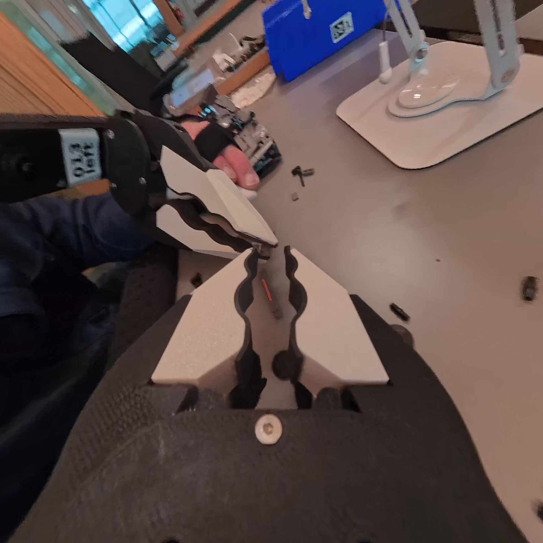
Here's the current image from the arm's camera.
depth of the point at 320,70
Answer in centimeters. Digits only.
48.6
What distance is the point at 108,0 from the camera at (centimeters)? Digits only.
401.1
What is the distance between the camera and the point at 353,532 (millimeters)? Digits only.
37
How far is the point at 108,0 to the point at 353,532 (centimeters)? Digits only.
686.9
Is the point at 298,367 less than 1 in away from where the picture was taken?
nope
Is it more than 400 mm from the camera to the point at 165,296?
nope
